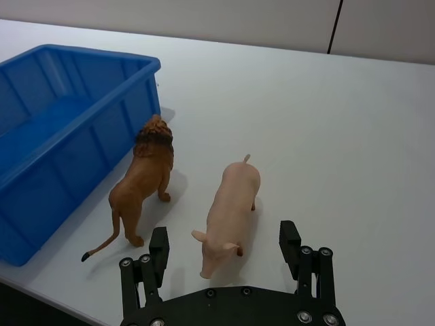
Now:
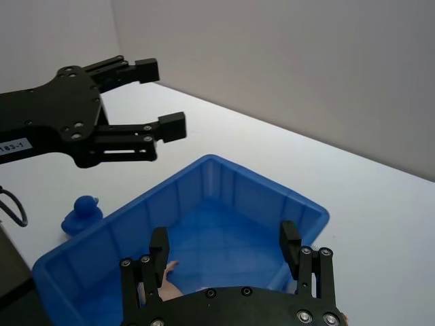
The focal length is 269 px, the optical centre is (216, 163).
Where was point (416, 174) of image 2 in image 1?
[265, 45]
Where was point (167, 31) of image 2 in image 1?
out of view
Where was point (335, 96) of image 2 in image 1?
out of view
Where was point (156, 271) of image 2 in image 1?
on the gripper
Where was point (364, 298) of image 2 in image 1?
[211, 131]
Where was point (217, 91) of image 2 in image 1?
[72, 12]
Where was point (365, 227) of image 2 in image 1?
[217, 87]
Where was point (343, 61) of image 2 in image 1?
out of view
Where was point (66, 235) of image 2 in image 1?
out of view
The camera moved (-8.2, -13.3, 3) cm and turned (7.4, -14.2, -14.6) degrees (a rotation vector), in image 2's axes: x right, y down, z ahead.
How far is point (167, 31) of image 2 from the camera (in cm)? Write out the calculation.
Match in image 1: out of view, so can't triangulate
Depth ≈ 67.6 cm
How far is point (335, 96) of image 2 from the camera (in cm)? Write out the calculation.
Match in image 1: out of view, so can't triangulate
Depth ≈ 48.6 cm
